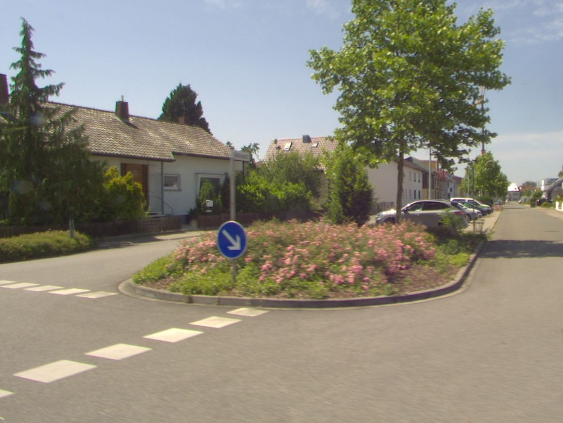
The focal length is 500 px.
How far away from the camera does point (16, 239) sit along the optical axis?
16350 millimetres

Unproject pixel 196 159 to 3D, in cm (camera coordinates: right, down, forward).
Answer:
(-532, -318, 3253)

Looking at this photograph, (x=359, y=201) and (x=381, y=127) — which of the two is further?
(x=381, y=127)

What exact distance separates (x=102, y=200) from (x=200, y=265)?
13790 millimetres

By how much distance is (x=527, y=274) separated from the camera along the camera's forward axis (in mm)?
10612

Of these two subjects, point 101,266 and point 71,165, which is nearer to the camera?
point 101,266

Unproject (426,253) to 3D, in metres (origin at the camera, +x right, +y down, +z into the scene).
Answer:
(3.39, 0.94, 11.30)

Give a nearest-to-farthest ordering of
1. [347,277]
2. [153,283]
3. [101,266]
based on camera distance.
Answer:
[347,277] → [153,283] → [101,266]

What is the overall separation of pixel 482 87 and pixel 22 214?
17.5m

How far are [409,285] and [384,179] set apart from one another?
61514 millimetres

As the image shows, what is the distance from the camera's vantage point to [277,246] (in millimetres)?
9520

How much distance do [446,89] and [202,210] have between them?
16.7 meters

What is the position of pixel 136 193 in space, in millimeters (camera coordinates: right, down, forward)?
(-6353, -801, 23151)

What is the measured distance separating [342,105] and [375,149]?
7.45 feet

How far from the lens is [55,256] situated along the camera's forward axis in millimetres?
16549

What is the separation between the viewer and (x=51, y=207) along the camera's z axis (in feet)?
68.7

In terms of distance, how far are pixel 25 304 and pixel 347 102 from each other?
12.8 m

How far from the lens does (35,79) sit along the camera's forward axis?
20.8 metres

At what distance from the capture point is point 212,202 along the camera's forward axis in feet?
96.4

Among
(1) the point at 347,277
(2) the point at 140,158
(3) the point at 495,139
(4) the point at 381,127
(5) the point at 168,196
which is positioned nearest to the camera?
(1) the point at 347,277

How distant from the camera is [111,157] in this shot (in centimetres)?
2578

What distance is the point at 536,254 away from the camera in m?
14.7

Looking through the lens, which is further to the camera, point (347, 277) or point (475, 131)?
point (475, 131)
